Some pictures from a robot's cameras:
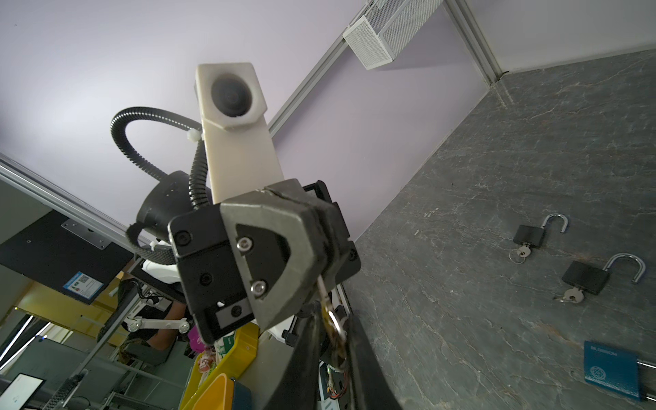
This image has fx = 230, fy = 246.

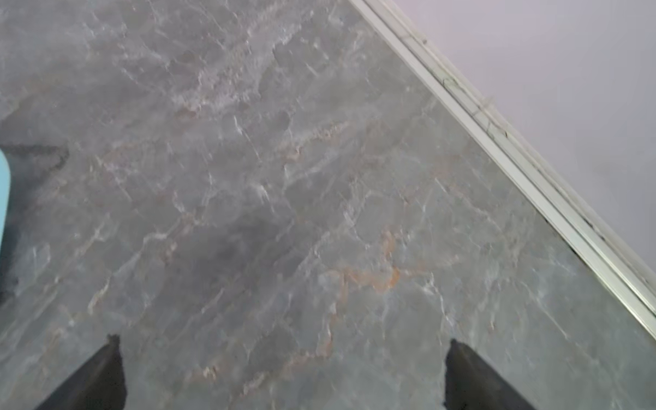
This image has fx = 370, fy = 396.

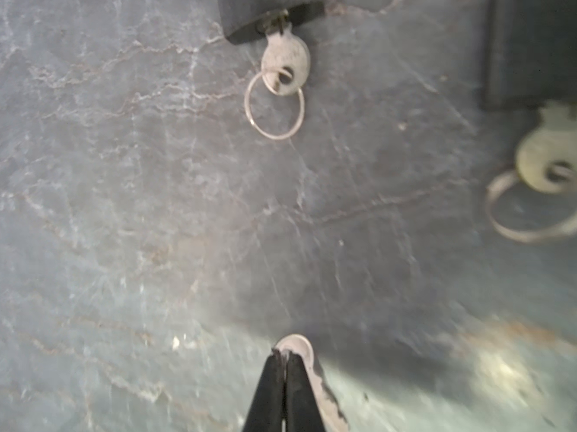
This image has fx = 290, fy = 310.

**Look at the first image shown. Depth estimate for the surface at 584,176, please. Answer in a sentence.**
The distance between the lens and the surface at 584,176 is 35.0 cm.

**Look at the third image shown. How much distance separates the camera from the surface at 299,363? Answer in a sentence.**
By my estimate, the surface at 299,363 is 8.8 cm from the camera.

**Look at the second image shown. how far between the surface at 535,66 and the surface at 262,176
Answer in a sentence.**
The real-world distance between the surface at 535,66 and the surface at 262,176 is approximately 17.3 cm.

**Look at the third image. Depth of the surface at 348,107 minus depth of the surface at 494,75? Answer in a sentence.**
The front-to-back separation from the surface at 494,75 back to the surface at 348,107 is 2.0 cm.

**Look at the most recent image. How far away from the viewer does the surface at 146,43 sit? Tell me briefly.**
The depth of the surface at 146,43 is 11.5 cm.

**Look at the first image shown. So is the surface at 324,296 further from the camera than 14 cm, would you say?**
no

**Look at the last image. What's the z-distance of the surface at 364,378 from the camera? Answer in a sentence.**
From the lens, the surface at 364,378 is about 10.7 cm away.

